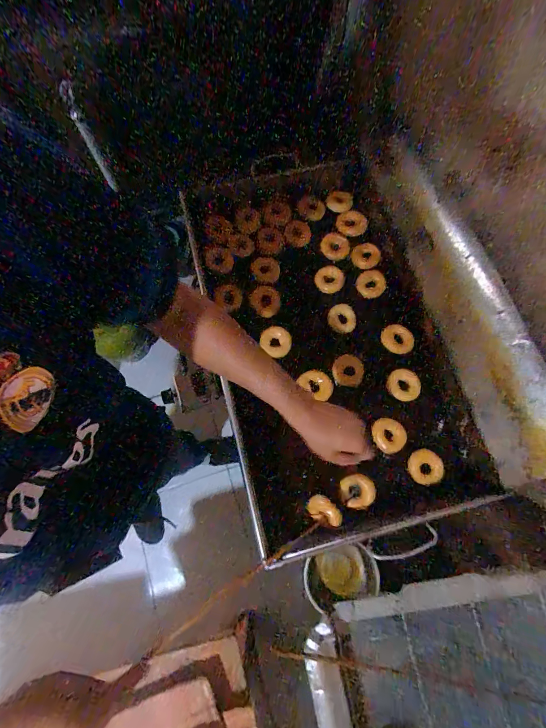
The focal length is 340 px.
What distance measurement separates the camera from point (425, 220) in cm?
74.1

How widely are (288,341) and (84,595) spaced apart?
69.2cm

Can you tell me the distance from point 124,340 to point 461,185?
666 mm

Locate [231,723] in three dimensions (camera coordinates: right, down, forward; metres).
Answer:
(-0.072, 0.623, 0.593)

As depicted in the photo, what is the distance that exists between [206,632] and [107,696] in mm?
186

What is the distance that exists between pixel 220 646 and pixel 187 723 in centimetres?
11.2

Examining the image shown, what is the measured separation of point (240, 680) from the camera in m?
0.629

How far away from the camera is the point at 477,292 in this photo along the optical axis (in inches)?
28.09

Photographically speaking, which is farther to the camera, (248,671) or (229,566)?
(229,566)

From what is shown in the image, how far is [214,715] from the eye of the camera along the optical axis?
596mm

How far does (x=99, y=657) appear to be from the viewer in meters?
0.647

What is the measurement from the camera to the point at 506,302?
0.673m

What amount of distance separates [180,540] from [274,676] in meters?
0.308

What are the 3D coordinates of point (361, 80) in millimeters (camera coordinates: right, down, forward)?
(77, -247, 299)

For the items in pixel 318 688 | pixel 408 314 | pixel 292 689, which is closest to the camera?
pixel 318 688

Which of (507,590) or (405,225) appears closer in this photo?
(507,590)

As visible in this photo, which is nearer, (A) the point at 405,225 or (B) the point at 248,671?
(B) the point at 248,671

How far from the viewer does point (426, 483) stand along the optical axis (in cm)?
72.7

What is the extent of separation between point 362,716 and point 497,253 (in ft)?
2.869

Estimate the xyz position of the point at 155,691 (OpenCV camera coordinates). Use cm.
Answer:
(-21.0, 58.7, 61.5)

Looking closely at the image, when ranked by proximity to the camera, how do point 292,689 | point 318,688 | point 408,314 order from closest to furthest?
point 318,688 < point 292,689 < point 408,314

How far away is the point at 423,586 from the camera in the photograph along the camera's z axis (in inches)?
23.55

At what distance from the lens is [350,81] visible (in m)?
0.304
